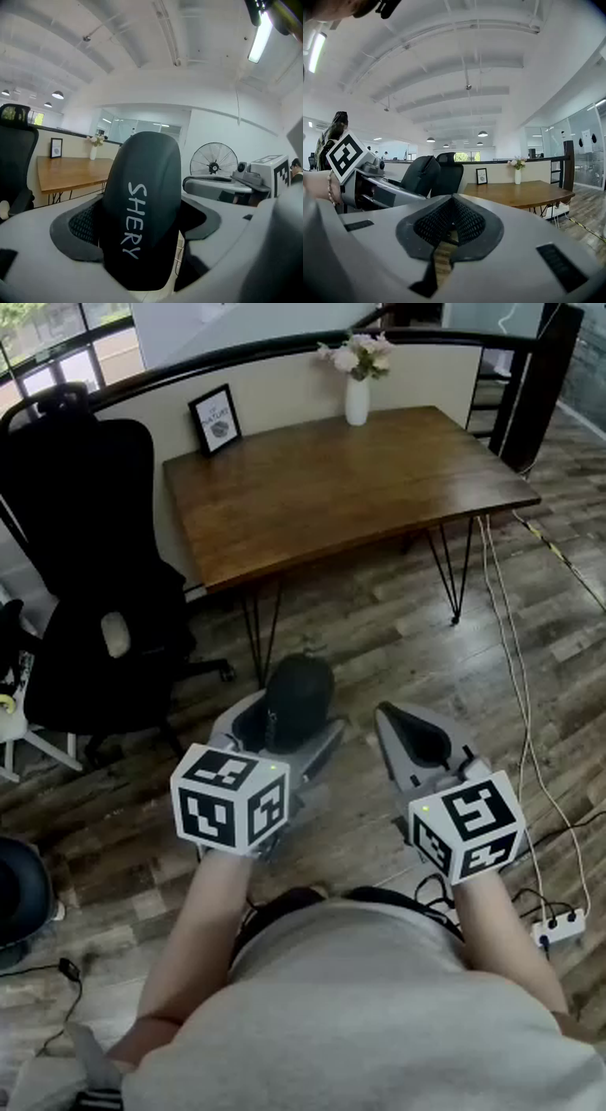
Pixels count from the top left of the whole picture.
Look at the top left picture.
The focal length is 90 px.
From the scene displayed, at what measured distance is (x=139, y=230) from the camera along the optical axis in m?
0.06

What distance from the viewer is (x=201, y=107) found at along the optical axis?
1.68 m

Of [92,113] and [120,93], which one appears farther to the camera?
[92,113]

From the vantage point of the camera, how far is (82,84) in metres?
2.97

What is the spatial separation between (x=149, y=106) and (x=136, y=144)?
2.48 m

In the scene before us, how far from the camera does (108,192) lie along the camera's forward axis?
0.08 metres

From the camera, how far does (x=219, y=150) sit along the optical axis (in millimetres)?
1200

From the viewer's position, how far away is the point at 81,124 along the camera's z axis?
317.5 centimetres

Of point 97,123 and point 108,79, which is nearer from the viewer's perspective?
point 108,79

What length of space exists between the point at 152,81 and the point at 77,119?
12.137 ft

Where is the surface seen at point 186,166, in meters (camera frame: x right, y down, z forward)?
(0.709, 0.305, 1.787)

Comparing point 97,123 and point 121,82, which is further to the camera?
point 97,123

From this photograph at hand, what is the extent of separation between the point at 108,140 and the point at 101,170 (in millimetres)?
750

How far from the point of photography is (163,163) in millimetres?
83

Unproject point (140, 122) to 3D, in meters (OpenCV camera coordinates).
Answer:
(-0.531, -1.450, 4.345)

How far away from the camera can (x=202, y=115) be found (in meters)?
1.75

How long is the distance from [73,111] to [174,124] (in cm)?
507.5
